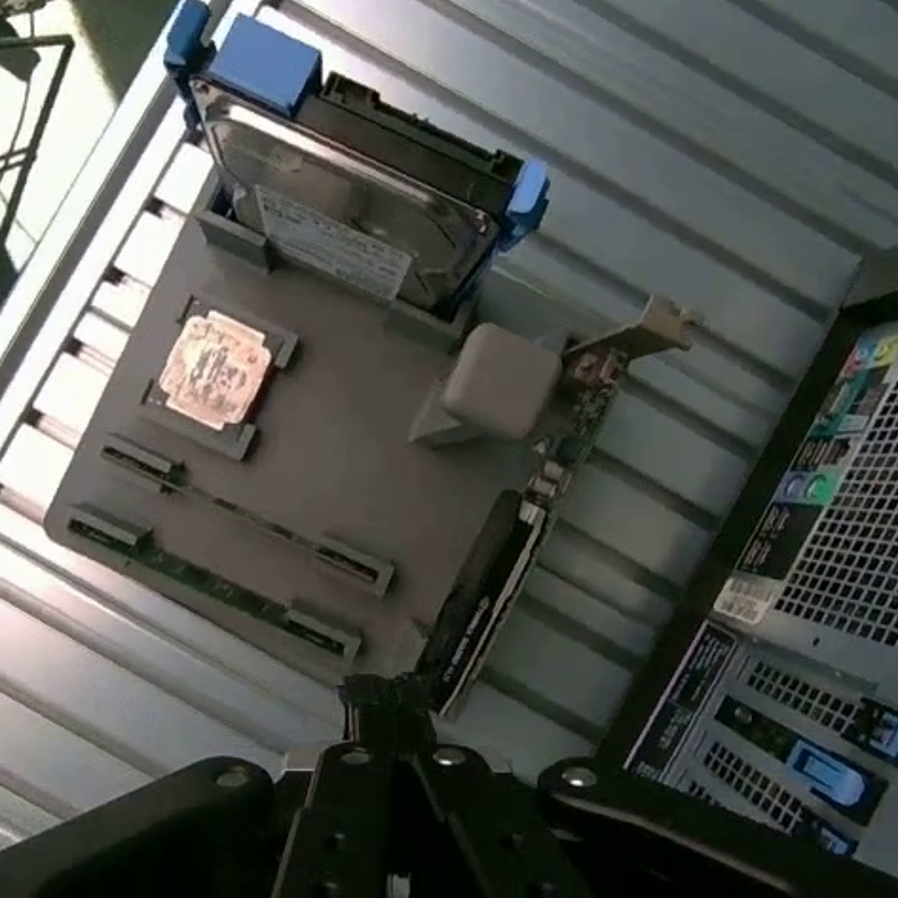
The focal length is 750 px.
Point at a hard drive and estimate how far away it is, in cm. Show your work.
Position in the image: (365, 194)
Edges: (185, 96), (495, 251)
Apparent span = √((495 − 185)² + (251 − 96)²) = 347 px
Physical span ≈ 10.8 cm
Distance = focal length × physical span ÷ apparent span = 750 × 10.8 ÷ 347 = 23.3 cm
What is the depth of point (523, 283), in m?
0.37
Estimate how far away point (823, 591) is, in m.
0.29
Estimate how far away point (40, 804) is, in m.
0.36
